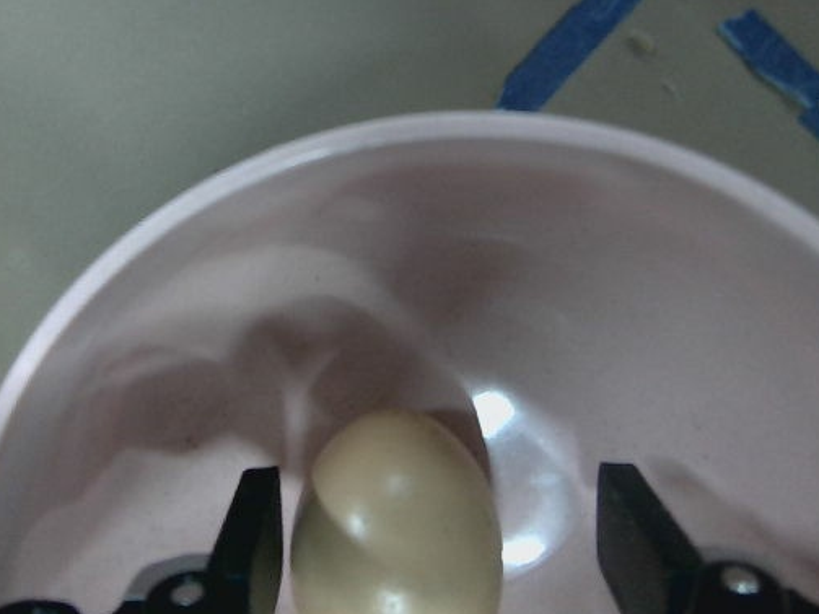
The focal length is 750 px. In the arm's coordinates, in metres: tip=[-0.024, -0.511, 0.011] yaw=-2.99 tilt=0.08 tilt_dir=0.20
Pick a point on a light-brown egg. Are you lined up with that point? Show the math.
Light-brown egg: pixel (393, 533)
Going straight down, the gripper lands at: (435, 504)
Offset right in the picture ≈ -0.007 m
Offset up in the picture ≈ 0.006 m (measured parallel to the ground, though from here the point appears below the landing spot)
Picture right, in the arm's axes = (cos(yaw), sin(yaw)) = (cos(-2.99), sin(-2.99)) = (-0.989, -0.151)
Picture up, in the arm's axes = (-sin(yaw), cos(yaw)) = (0.151, -0.989)
Move = offset right * picture right + offset up * picture up = -0.007 * (-0.989, -0.151) + 0.006 * (0.151, -0.989) = (0.008, -0.005) m
New position = tip + move = (-0.024, -0.511) + (0.008, -0.005) = (-0.016, -0.516) m
Distance to move = sqrt(0.008^2 + (-0.005)^2) = 0.009 m
Lined up (within 0.02 m)? 0.009 < 0.02, so yes
